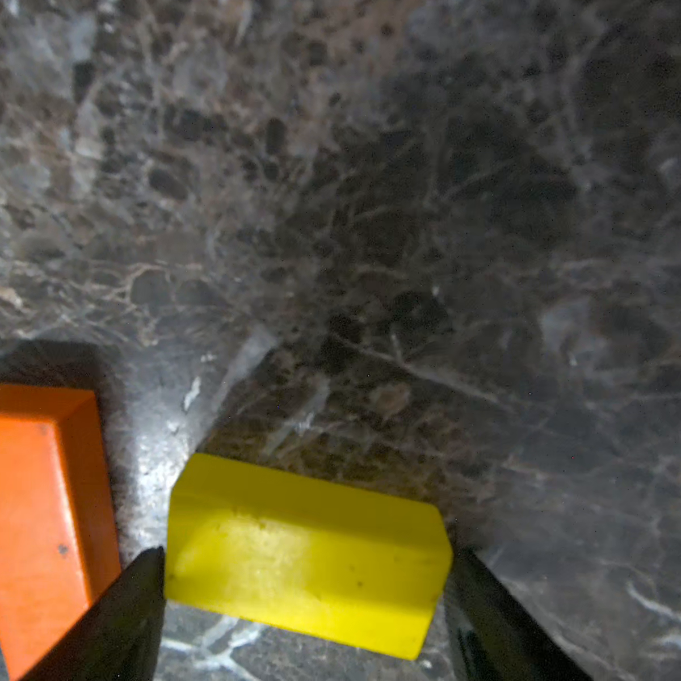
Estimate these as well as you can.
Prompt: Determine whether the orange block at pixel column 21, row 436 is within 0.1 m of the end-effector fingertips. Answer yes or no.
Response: yes

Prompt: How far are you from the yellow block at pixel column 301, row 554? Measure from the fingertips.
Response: 0.7 in

